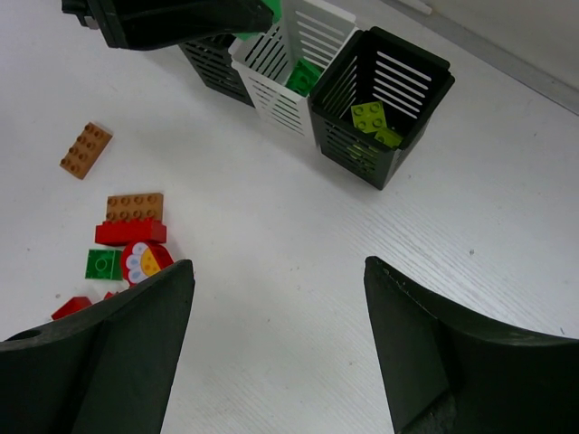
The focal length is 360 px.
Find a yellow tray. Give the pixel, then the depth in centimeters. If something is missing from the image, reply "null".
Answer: null
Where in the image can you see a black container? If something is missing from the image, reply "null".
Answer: x=384, y=90
